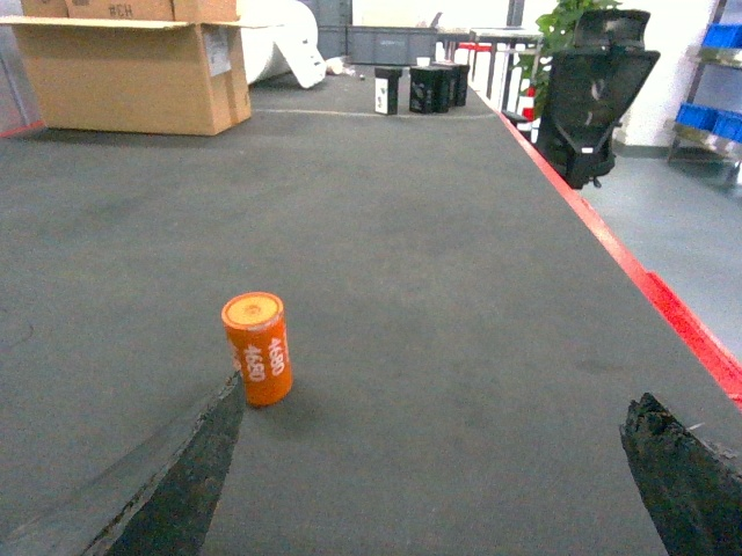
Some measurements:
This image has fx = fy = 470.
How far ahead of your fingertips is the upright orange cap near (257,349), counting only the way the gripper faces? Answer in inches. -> In the pointing direction, the distance still to close between the jaws and the upright orange cap near (257,349) is 7.8 in.
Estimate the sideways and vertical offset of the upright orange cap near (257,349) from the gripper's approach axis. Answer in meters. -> To center the upright orange cap near (257,349) on the tool axis, the gripper moves 0.102 m left and 0.141 m down.
